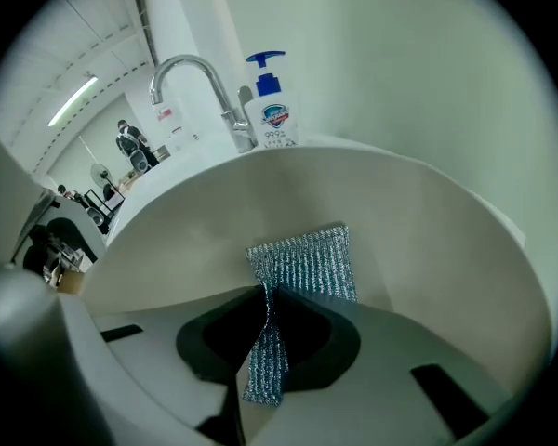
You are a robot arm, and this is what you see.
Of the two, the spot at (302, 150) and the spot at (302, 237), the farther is the spot at (302, 237).
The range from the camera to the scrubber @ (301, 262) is 12.0cm.
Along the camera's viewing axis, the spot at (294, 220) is 12.3cm out.
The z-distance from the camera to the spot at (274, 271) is 12.0cm.
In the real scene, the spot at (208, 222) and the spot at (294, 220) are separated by 7.7cm, point to point.
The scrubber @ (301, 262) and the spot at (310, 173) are 7.7cm apart.
